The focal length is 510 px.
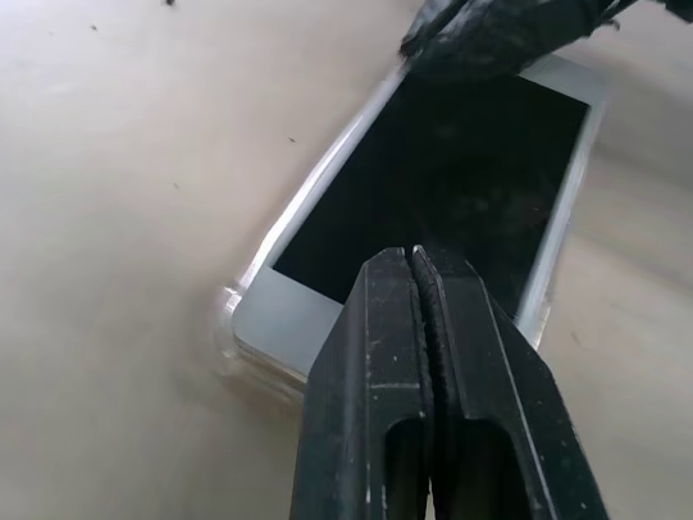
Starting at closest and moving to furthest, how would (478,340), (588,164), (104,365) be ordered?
(478,340), (104,365), (588,164)

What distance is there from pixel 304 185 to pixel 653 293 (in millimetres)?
90

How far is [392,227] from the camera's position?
118 millimetres

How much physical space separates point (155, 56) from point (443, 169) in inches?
3.50

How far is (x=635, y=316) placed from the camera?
11.6 centimetres

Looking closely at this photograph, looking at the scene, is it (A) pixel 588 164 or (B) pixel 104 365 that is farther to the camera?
(A) pixel 588 164

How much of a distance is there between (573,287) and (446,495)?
72mm

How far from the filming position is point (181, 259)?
112 mm

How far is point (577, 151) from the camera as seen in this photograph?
0.135 m

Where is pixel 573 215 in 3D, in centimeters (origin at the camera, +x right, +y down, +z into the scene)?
(5.8, -1.1, 12.6)

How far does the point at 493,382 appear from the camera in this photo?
0.196ft

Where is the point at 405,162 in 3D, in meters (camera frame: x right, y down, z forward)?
(0.015, -0.025, 0.127)

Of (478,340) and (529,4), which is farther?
(529,4)

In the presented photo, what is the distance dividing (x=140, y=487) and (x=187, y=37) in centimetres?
12.3

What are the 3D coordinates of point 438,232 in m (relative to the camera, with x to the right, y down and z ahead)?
(0.022, -0.007, 0.120)

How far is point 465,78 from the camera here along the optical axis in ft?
0.418

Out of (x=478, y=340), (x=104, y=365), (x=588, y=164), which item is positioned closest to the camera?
(x=478, y=340)

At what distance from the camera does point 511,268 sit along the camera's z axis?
115mm

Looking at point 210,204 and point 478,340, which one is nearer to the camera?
point 478,340

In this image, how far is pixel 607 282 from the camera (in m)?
0.119

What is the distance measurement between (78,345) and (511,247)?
3.72 inches

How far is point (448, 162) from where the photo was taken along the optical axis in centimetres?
12.7
